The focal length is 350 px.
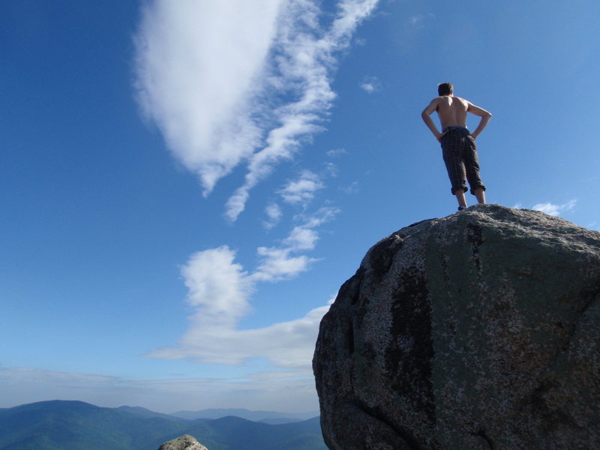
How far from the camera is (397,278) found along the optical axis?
7.40 m

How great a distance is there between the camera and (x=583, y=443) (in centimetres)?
466

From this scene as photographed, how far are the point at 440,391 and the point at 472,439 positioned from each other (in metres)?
0.77

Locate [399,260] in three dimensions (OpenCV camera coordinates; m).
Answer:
(2.15, 0.77, 7.56)

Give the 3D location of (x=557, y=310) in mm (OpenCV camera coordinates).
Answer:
(4046, 1337, 5477)

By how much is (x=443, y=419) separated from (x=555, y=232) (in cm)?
392

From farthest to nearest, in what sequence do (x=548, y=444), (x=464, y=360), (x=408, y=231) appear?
1. (x=408, y=231)
2. (x=464, y=360)
3. (x=548, y=444)

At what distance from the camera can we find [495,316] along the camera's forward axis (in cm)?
581

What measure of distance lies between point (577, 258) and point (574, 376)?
6.18 ft

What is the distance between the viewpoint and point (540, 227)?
6.58 metres

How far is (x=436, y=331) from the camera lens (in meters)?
6.38

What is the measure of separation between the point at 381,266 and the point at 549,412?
380cm

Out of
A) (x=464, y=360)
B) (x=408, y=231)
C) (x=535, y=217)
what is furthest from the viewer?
(x=408, y=231)

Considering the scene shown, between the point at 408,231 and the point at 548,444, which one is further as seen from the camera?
the point at 408,231

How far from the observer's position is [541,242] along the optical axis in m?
6.12

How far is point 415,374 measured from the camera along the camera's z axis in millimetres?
6320

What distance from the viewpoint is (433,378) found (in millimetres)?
6105

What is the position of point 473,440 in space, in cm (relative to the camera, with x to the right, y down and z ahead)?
(270, 336, 543)

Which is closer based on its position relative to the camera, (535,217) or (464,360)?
(464,360)

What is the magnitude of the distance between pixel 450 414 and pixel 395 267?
114 inches

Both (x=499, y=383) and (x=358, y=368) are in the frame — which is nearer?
(x=499, y=383)

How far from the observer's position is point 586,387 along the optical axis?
486 centimetres

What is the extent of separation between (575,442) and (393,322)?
3.12m
